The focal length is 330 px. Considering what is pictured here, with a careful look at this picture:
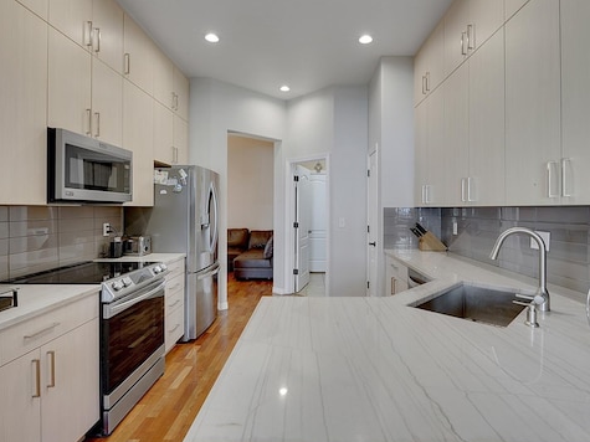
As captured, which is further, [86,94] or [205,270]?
[205,270]

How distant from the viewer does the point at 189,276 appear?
3.30m

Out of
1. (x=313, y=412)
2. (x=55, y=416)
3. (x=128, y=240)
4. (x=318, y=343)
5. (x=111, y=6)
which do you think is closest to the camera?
(x=313, y=412)

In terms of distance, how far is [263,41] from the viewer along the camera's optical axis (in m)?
3.08

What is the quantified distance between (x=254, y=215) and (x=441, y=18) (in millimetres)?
5043

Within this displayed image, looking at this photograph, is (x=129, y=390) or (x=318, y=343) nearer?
(x=318, y=343)

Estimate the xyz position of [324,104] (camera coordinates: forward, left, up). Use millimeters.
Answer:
(4297, -405, 1546)

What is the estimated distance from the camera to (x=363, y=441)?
60cm

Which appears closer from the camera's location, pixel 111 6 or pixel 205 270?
pixel 111 6

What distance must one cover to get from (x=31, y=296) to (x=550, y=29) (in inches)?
104

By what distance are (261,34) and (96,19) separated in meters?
1.29

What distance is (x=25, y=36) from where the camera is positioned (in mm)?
1727

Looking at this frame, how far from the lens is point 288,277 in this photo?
16.2 feet

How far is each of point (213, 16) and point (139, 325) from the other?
8.02 feet

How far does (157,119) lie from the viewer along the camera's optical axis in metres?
3.24

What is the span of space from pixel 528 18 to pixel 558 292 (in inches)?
52.3

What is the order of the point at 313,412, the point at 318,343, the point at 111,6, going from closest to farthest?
the point at 313,412 → the point at 318,343 → the point at 111,6

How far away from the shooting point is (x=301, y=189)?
5.10 metres

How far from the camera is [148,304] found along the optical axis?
245cm

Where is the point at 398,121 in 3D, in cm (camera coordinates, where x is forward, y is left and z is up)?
(328, -106, 103)

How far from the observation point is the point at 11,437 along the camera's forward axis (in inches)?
57.0

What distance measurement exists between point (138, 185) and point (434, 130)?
257 centimetres

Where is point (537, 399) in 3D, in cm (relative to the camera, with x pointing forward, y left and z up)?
(71, -52, -38)
